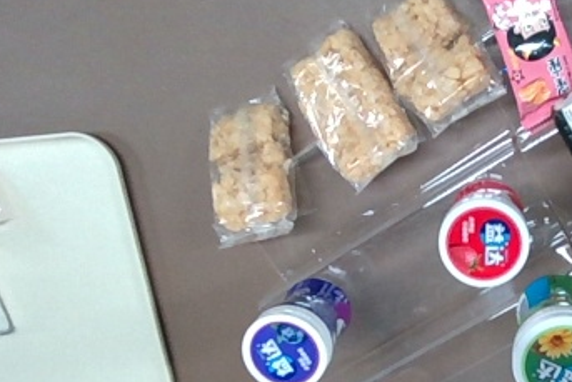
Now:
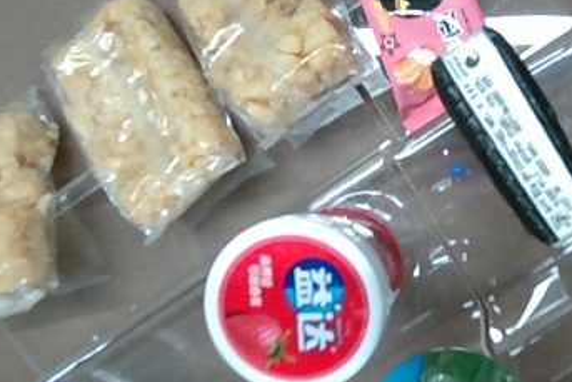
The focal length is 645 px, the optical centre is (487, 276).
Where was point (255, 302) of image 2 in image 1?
[465, 240]
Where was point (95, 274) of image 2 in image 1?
[308, 208]
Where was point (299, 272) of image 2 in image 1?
[488, 225]
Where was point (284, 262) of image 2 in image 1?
[480, 220]
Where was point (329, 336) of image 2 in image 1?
[501, 258]
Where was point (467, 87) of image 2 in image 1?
out of view
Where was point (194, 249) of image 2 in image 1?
[372, 194]
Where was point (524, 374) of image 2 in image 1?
out of view
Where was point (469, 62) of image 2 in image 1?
out of view
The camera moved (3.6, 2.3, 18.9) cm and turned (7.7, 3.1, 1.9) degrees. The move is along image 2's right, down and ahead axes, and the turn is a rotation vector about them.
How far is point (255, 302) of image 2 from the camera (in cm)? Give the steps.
Match in image 1: (465, 240)
Lens distortion: small
With the camera's turn undone = (465, 240) rotated by (-7.7, -3.1, -1.9) degrees = (430, 328)
Disparity in x = 430 - 255 = 175 px
Pixels from centre = 430 - 487 = -57 px
Depth = (focal length * move right - pixels from centre * move ahead) / disparity = (645 * 3.6 - (-57) * 18.9) / 175 = (2322 - (-1077.3)) / 175 = 3399.3 / 175 = 19.4 cm
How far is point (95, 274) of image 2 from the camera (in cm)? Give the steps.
Match in image 1: (308, 208)
Lens distortion: small
With the camera's turn undone = (308, 208) rotated by (-7.7, -3.1, -1.9) degrees = (270, 301)
Disparity in x = 270 - 95 = 175 px
Pixels from centre = 270 - 487 = -217 px
Depth = (focal length * move right - pixels from centre * move ahead) / disparity = (645 * 3.6 - (-217) * 18.9) / 175 = (2322 - (-4101.3)) / 175 = 6423.3 / 175 = 36.7 cm
